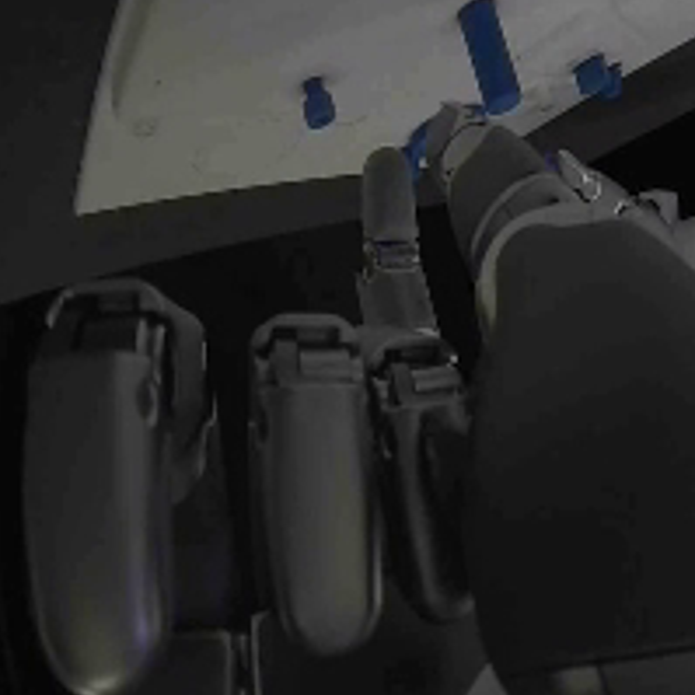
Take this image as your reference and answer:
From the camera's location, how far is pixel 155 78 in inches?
5.74

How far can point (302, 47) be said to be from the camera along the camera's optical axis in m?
0.160

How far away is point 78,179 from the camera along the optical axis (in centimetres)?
22.3

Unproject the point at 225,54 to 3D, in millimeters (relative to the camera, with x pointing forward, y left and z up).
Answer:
(148, 45, 77)

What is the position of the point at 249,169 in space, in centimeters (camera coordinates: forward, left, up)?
(28.7, 6.3, 8.6)

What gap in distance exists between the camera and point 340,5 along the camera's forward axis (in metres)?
0.143

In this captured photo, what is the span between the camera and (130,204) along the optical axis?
269mm

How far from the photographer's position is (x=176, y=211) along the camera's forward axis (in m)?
0.310

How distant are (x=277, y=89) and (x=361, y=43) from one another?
37 mm

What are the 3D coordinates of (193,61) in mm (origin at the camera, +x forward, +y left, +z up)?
(145, 55, 73)

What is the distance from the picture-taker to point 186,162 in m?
0.247

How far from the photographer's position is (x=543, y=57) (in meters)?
0.247

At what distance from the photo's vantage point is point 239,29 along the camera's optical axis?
0.139 m
